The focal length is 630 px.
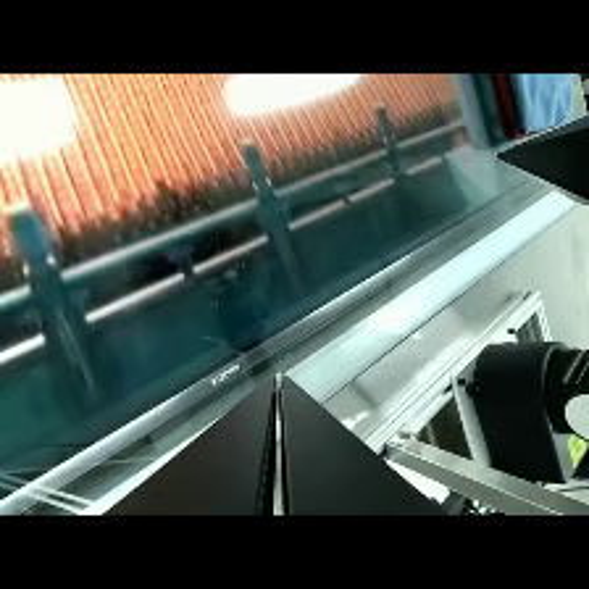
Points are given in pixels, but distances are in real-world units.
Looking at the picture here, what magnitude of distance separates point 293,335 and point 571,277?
1.885ft

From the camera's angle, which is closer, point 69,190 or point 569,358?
point 69,190

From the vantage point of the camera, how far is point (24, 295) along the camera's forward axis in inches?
14.20

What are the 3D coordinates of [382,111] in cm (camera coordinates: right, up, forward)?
(10.4, 18.5, 60.6)

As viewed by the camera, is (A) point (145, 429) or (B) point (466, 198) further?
(B) point (466, 198)

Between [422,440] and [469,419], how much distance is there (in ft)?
0.249

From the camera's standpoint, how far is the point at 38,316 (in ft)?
1.198

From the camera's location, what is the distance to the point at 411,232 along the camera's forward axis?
0.634m

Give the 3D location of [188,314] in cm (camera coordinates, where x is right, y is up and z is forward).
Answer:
(-6.0, -0.7, 43.7)

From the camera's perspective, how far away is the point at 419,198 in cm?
64.6

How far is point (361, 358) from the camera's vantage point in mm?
549

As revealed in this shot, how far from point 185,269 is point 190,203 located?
47 millimetres

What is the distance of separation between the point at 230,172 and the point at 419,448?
27.6 centimetres

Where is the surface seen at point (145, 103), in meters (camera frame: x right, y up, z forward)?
(-0.085, 0.133, 0.419)

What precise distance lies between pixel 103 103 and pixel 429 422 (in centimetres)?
40.8

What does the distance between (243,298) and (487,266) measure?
0.372 m

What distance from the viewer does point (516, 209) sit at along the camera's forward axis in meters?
0.791

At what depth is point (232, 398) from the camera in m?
0.460

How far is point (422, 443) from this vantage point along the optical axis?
1.772ft

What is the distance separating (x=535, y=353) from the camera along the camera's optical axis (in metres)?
0.622

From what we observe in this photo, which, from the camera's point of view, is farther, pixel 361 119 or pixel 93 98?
pixel 361 119
